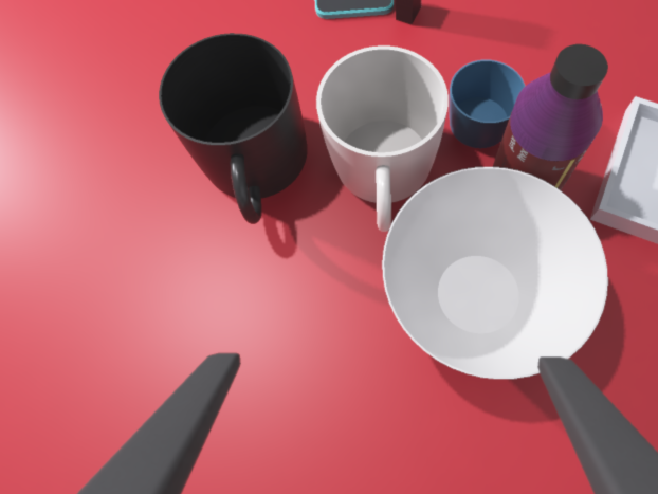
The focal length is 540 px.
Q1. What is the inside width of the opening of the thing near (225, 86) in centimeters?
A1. 9.4

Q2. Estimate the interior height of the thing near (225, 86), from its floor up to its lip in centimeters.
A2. 8.6

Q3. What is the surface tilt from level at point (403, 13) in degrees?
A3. 90

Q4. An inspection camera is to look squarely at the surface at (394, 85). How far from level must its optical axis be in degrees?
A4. 4

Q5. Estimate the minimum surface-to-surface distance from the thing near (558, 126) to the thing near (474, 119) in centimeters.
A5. 1.1

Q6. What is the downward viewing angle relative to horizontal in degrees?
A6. 68

